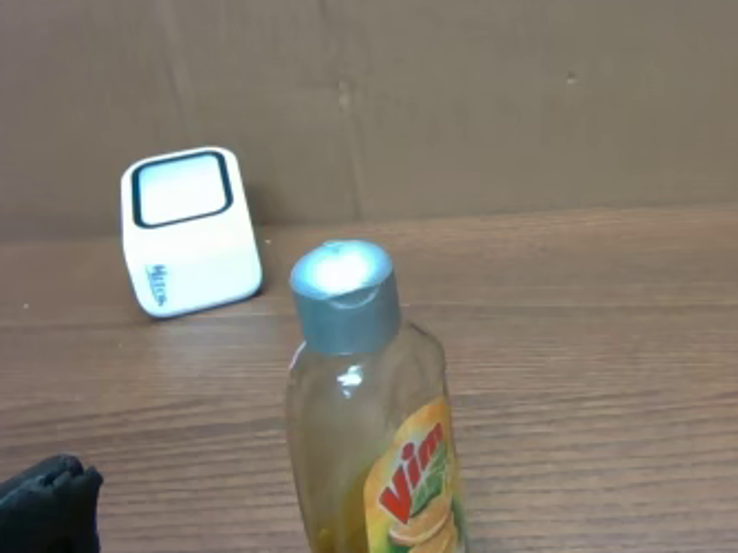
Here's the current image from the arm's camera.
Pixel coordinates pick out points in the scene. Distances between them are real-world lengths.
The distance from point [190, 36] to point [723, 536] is 21.5 in.
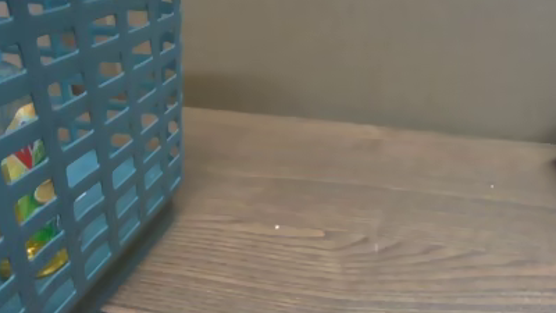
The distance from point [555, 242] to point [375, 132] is 10.8 in.
